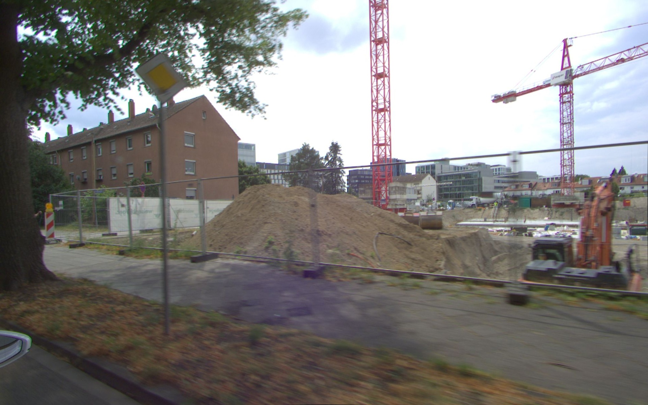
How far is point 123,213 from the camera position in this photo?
1828 centimetres

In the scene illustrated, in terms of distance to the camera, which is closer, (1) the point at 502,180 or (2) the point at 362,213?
(1) the point at 502,180

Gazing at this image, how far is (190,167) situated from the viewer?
36685 millimetres

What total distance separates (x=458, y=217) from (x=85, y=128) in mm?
74049

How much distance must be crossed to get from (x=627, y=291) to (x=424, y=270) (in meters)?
7.65

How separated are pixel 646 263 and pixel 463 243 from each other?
424 inches

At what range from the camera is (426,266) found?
1584 cm

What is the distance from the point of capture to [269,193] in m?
16.8

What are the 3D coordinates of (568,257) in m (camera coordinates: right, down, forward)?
(9.28, 1.79, 12.59)

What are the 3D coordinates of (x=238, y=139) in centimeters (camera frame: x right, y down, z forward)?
(-1028, -794, 3939)

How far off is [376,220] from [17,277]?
14.7 meters

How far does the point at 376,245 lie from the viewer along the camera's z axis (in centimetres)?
1592

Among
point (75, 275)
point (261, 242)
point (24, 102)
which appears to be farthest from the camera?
point (261, 242)

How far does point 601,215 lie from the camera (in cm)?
1237

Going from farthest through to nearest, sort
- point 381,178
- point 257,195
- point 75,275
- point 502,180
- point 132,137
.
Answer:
point 381,178, point 132,137, point 257,195, point 75,275, point 502,180

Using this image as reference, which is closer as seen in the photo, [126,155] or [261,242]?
[261,242]

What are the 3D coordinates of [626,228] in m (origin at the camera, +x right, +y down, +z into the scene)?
(44.08, 2.81, 48.27)

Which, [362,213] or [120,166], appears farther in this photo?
[120,166]

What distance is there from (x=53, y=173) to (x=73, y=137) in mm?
25828

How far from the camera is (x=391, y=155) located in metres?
45.4

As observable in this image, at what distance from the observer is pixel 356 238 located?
50.1 ft

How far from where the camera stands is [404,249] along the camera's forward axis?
1645 centimetres

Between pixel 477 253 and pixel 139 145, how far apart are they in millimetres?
32659
